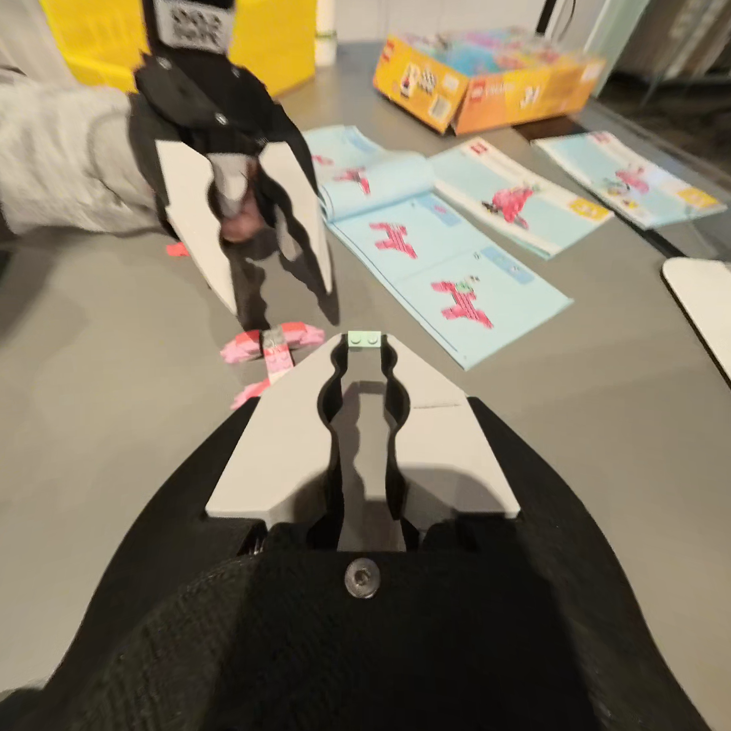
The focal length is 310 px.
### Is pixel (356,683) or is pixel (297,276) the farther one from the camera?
pixel (297,276)

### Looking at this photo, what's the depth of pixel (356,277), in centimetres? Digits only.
26.4

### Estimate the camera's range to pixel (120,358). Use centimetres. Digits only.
21.1

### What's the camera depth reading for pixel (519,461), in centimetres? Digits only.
7.5

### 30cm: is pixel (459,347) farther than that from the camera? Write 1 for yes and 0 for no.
0

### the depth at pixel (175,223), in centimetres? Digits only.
16.4

